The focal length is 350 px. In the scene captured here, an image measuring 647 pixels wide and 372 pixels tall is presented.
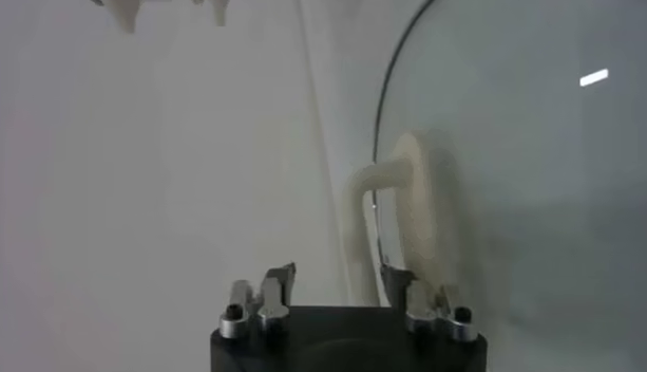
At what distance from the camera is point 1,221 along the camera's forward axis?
486mm

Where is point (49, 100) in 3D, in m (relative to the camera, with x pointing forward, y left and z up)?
(0.520, 0.413, 0.128)

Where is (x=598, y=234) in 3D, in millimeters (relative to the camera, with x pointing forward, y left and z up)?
(136, -110, -19)

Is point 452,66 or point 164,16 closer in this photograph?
point 452,66

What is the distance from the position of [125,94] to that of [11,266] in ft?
0.95

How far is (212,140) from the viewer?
559 millimetres

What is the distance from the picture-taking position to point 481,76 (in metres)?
0.18

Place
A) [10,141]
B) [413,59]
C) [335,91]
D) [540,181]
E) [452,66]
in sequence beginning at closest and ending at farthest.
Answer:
1. [540,181]
2. [452,66]
3. [413,59]
4. [335,91]
5. [10,141]

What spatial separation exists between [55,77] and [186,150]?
22.1 cm

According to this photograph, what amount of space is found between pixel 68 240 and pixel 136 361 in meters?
0.20

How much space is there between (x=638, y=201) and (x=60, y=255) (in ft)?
2.04

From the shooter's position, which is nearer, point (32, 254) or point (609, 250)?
point (609, 250)

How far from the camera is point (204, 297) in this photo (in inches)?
20.57

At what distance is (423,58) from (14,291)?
0.60 meters

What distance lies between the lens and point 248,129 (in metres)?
0.57

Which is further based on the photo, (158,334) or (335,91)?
(158,334)

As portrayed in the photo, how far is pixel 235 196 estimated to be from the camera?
1.813 ft

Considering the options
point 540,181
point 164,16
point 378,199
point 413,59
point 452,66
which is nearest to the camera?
point 540,181

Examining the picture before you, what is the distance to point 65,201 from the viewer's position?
50.5cm

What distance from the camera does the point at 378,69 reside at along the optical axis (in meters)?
0.31

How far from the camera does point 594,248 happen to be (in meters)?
0.14

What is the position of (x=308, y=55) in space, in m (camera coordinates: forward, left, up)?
(0.582, 0.025, 0.218)

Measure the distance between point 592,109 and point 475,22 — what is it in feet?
0.26
